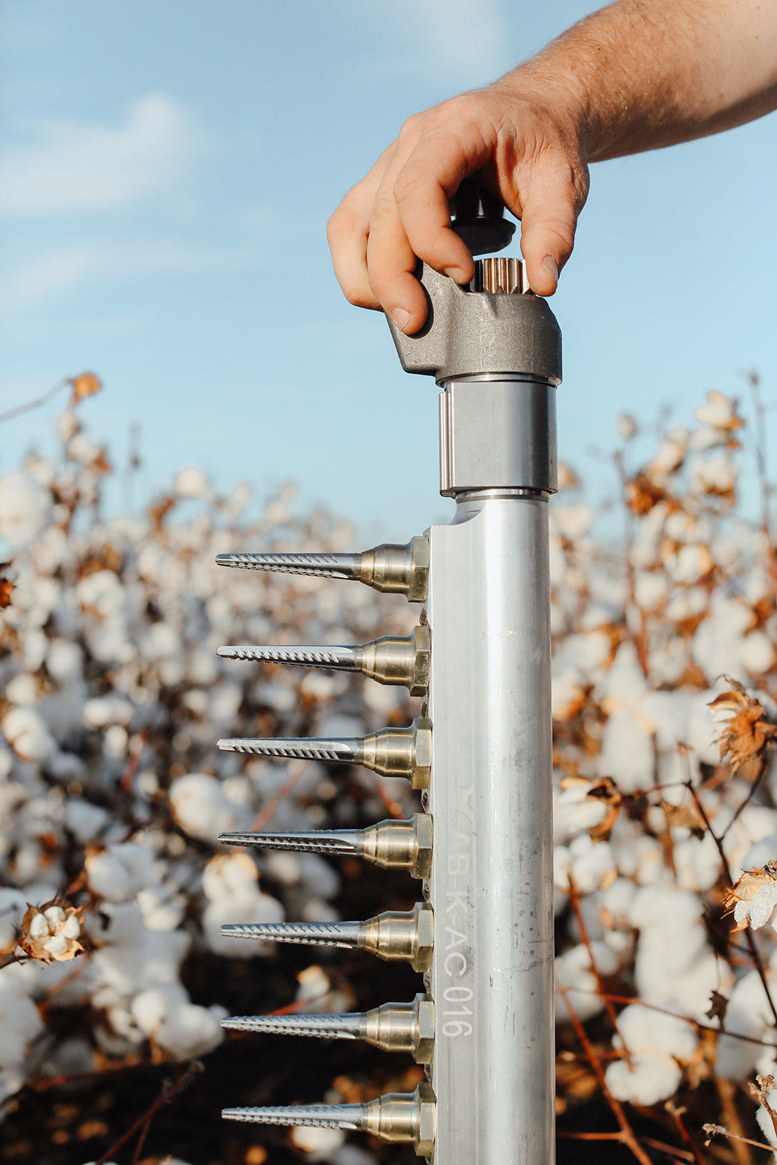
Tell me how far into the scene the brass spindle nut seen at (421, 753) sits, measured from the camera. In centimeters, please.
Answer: 67.9 cm
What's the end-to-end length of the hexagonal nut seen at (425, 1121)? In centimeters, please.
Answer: 3.2 cm
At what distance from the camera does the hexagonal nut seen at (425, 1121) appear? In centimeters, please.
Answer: 67.6 cm
